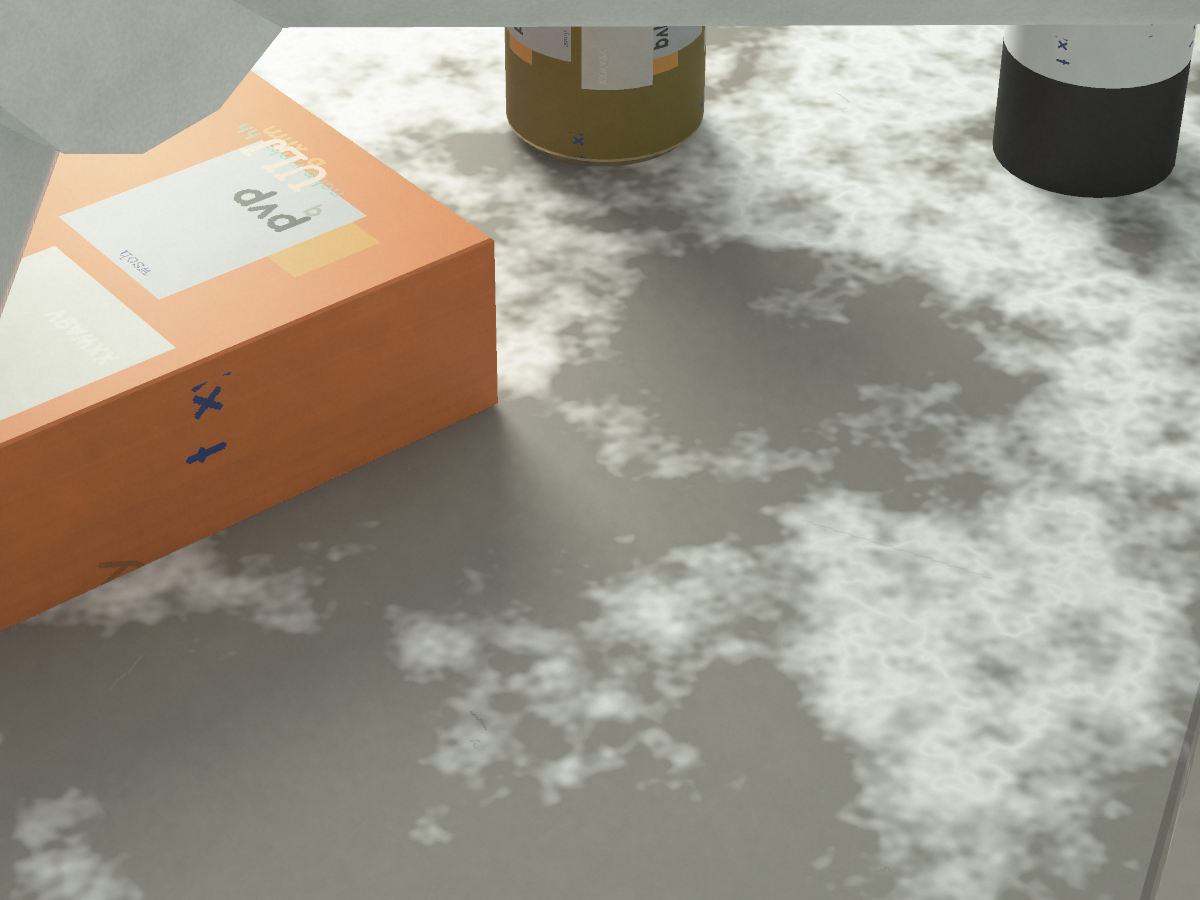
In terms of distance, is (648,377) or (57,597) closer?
(57,597)

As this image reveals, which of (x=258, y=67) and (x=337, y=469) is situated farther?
(x=258, y=67)

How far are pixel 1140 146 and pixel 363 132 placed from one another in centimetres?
25.4

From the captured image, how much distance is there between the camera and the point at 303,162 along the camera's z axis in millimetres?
774

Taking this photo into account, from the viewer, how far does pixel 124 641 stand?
694 millimetres

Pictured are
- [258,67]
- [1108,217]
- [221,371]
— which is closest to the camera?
[221,371]

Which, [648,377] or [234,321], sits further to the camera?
[648,377]

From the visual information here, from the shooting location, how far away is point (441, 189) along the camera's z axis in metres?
0.871

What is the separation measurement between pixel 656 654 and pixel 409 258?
0.131m

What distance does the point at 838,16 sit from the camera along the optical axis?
0.472 m

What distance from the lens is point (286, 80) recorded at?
92.8cm

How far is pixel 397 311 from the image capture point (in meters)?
0.732

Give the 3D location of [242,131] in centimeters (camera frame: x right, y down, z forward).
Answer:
(-10.4, -9.3, 78.8)

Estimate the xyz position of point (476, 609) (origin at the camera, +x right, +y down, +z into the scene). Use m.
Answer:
(-0.032, 0.042, 0.705)

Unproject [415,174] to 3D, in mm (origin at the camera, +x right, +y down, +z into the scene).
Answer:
(-60, -89, 878)

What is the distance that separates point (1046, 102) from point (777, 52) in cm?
12.3

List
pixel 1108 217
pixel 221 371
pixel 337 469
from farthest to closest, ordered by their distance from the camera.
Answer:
pixel 1108 217 > pixel 337 469 > pixel 221 371

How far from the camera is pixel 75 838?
63.7 cm

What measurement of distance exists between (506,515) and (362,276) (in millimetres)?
76

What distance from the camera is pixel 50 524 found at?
68.9cm

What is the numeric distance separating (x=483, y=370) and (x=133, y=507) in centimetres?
11.4

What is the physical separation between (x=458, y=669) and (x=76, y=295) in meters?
0.145

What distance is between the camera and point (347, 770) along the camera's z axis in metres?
0.656
